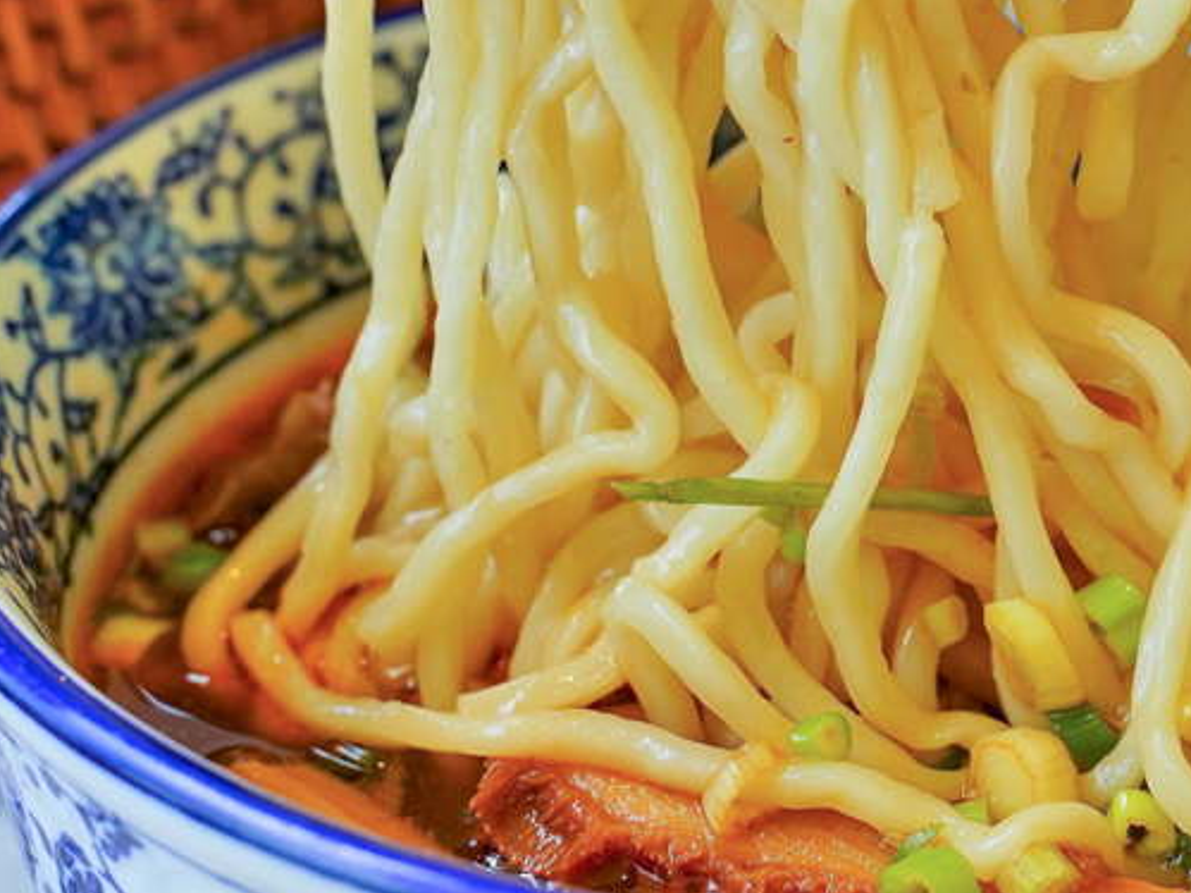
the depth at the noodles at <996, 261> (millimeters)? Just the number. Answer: 265
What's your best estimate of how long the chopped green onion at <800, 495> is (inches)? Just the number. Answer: 1.3
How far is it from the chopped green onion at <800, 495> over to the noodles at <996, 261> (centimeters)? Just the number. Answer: 2.6
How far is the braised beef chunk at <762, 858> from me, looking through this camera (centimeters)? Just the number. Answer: 25.8
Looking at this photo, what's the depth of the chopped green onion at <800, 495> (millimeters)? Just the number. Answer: 263
